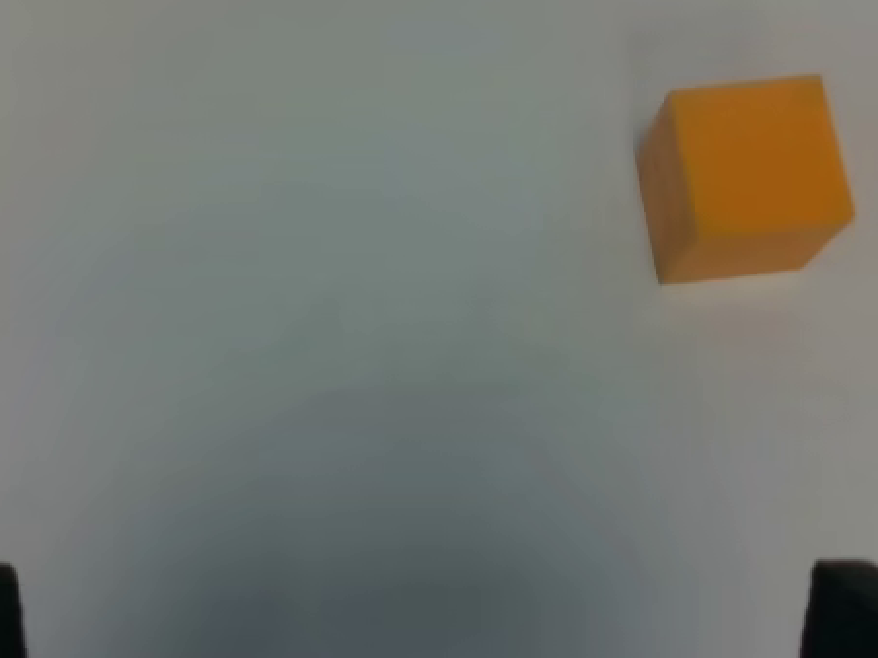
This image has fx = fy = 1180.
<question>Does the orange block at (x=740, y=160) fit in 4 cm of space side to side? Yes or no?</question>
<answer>no</answer>
